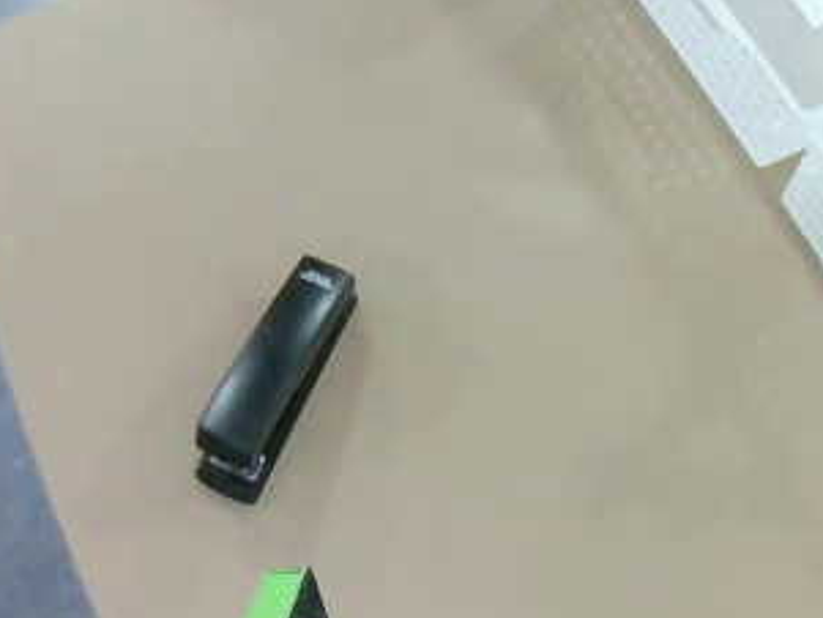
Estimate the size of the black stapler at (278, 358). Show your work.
True size ≈ 12.0 cm
Edges: (213, 488), (327, 264)
Apparent size = √((327 - 213)² + (488 - 264)²) = 251 px
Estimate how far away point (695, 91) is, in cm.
60.0
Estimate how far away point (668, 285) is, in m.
0.544
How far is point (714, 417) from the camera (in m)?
0.516
